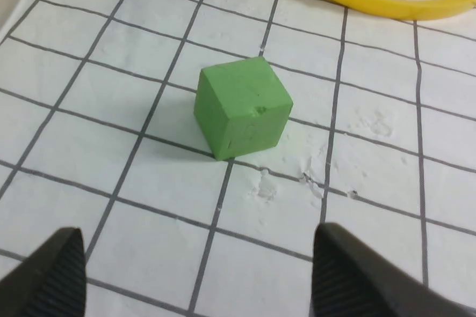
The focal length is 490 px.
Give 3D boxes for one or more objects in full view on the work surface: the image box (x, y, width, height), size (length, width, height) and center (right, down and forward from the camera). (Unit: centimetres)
green cube: [194, 57, 99, 103], [3.5, 3.5, 3.5], [0.0, -2.2, 24.5] cm

